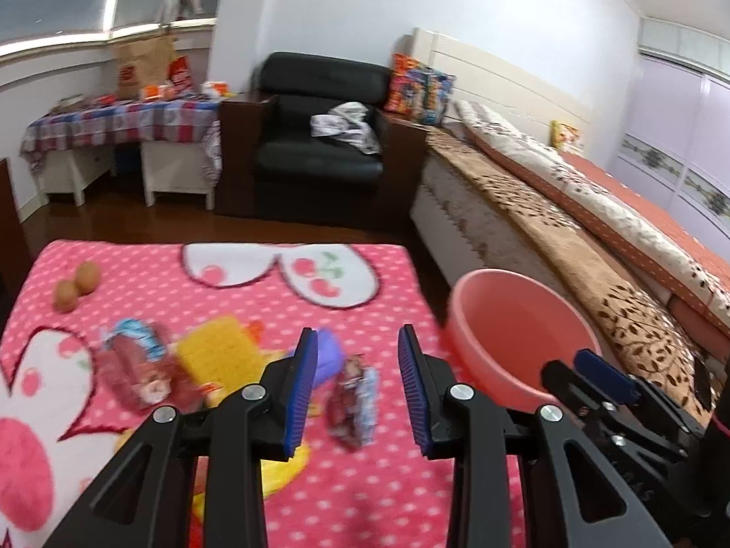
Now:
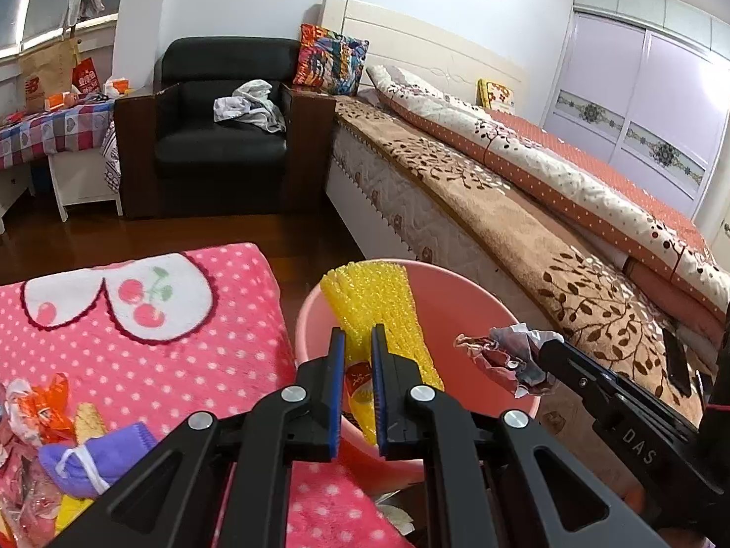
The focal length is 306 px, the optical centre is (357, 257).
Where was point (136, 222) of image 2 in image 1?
[225, 217]
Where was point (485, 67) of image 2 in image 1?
[557, 108]
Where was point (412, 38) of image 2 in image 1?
[493, 76]
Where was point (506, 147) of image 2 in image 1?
[578, 191]
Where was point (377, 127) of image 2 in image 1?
[466, 162]
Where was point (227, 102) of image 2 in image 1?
[325, 120]
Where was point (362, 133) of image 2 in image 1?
[453, 166]
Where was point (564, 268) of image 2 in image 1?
[619, 296]
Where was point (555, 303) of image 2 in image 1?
[609, 323]
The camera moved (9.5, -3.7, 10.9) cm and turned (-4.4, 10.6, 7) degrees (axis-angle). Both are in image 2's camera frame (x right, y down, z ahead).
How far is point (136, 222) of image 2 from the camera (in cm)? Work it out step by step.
In image 1: (225, 217)
Lens distortion: too large to triangulate
Depth ≈ 107.4 cm
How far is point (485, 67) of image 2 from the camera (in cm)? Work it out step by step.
In image 1: (557, 108)
Lens distortion: too large to triangulate
Depth ≈ 179.6 cm
